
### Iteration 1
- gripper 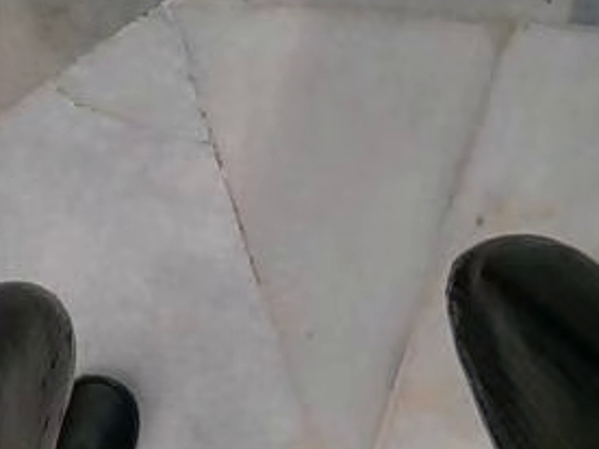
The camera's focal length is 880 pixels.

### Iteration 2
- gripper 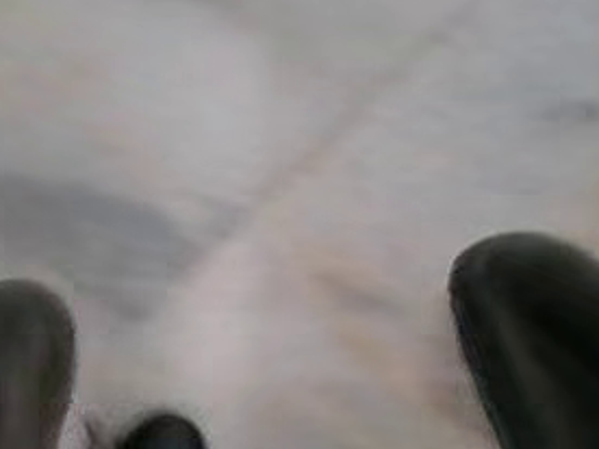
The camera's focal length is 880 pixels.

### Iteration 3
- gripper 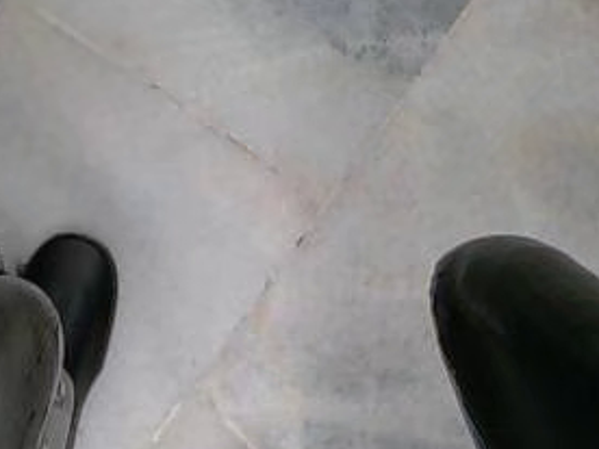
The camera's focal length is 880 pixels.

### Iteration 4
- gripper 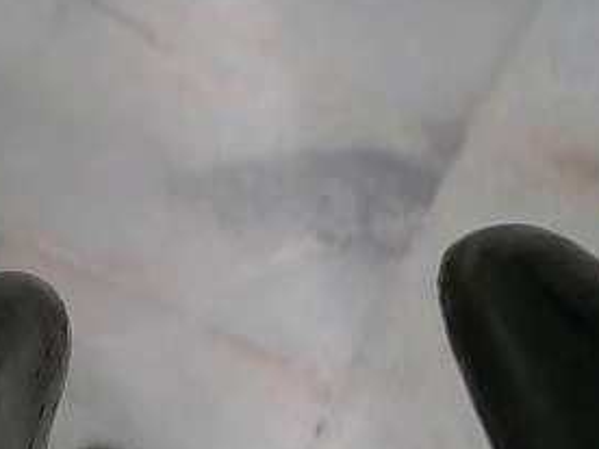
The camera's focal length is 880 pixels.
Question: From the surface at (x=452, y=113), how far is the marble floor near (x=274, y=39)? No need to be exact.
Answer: 15 centimeters

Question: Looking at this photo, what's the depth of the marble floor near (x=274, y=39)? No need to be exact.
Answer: 69 centimeters

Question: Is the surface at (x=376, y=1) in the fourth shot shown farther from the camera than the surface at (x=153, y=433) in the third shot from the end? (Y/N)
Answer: Y

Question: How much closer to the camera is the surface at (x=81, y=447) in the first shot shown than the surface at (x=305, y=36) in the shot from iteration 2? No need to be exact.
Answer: 9 centimeters

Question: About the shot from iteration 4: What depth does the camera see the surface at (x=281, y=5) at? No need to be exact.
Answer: 69 centimeters

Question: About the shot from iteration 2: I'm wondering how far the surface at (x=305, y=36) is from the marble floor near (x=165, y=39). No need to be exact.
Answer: 10 centimeters

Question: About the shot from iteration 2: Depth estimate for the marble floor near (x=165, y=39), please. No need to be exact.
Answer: 64 centimeters

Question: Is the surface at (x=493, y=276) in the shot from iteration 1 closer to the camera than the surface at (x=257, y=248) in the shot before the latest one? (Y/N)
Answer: Y

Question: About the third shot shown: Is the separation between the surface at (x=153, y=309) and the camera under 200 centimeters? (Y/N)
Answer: Y

